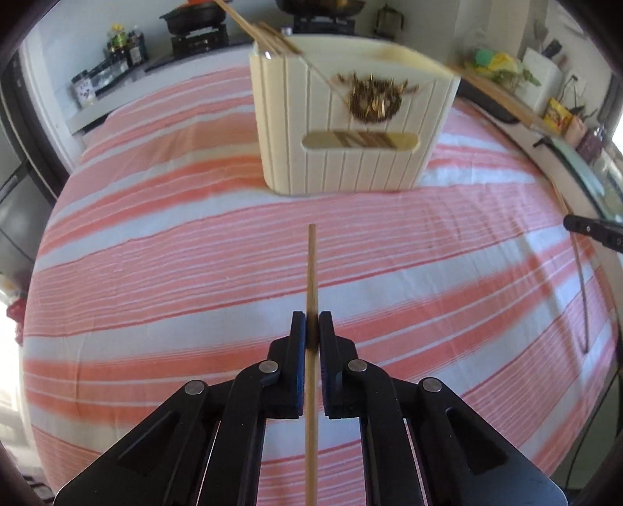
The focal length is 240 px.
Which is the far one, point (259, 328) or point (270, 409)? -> Comparing point (270, 409) and point (259, 328), the more distant object is point (259, 328).
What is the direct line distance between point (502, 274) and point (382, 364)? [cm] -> Taking depth into account, point (502, 274) and point (382, 364) are 14.9 cm apart.
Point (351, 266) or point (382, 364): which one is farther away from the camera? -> Ranking point (351, 266) and point (382, 364) by depth, the farther comes out as point (351, 266).
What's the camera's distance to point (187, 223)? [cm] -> Point (187, 223) sits 18.6 cm from the camera.
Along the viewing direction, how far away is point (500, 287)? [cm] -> Relative to the camera, point (500, 287) sits at a depth of 16.4 cm.
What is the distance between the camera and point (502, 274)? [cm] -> Relative to the camera, point (502, 274) sits at a depth of 17.1 cm.
